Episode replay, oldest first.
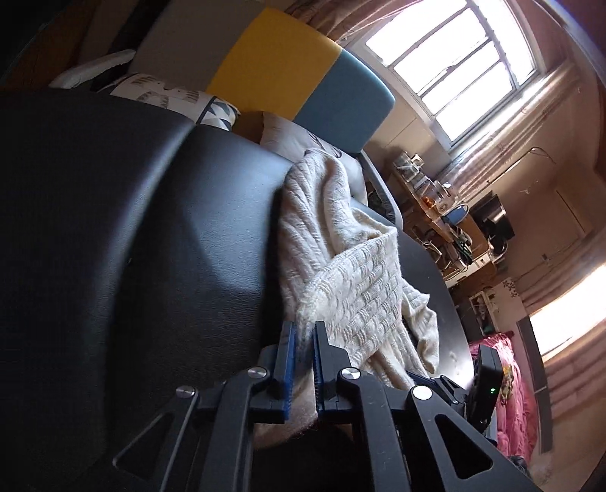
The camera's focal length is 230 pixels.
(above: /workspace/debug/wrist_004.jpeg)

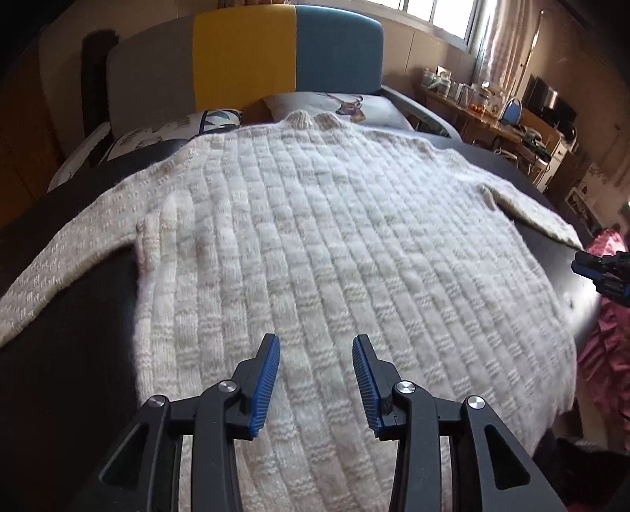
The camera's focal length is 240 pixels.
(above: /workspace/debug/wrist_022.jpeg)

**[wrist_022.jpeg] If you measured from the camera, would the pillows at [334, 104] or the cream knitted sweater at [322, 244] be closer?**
cream knitted sweater

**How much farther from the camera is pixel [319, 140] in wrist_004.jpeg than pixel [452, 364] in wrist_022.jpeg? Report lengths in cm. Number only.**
68.7

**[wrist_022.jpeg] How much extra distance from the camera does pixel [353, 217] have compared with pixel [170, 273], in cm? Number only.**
5.2

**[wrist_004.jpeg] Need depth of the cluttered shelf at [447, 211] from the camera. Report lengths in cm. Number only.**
150.9

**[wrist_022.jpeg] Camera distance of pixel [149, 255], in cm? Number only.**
16.2

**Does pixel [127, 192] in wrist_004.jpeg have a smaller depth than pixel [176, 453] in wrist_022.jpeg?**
no

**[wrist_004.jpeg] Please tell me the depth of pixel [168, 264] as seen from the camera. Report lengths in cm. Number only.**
19.4

